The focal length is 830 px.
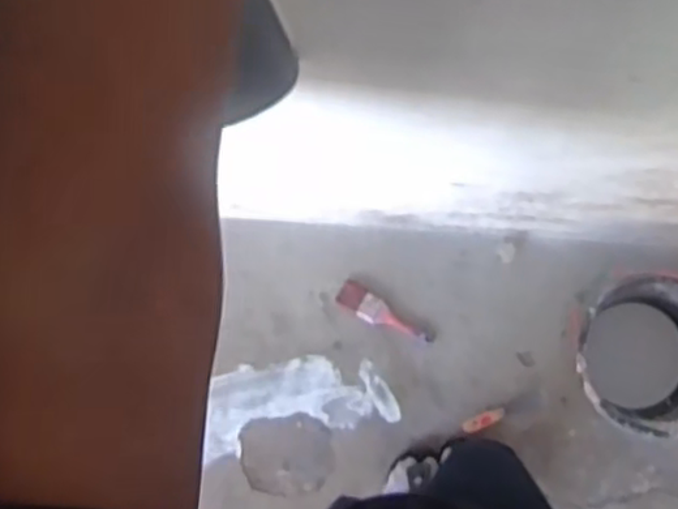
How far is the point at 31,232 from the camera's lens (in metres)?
0.223

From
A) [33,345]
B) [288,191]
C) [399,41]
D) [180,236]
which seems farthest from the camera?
[288,191]

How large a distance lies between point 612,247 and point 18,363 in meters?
1.470

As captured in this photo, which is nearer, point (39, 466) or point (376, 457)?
point (39, 466)

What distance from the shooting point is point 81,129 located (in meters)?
0.227

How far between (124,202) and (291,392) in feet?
4.644

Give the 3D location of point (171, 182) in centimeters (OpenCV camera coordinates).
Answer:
(-4.9, -2.1, 24.8)

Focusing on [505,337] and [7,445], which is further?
[505,337]

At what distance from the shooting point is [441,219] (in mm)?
1536

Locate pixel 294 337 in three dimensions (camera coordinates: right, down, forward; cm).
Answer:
(-8.8, 16.4, 164.1)

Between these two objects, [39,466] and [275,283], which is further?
[275,283]

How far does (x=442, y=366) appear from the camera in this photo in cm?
161.5

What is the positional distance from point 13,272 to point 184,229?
0.051 m

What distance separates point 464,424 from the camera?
5.192 ft

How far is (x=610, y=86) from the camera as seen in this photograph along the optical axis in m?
0.840

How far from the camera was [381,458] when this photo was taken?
157.3 cm

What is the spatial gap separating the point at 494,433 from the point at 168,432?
138.4 centimetres

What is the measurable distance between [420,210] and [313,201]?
0.207 metres

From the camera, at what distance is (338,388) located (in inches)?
63.59

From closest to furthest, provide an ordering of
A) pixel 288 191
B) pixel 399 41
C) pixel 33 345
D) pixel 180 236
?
1. pixel 33 345
2. pixel 180 236
3. pixel 399 41
4. pixel 288 191

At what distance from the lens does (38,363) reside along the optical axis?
22.7cm

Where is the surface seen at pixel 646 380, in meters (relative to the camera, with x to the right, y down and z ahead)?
(0.753, 0.307, 1.983)

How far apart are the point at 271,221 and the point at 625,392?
1021mm
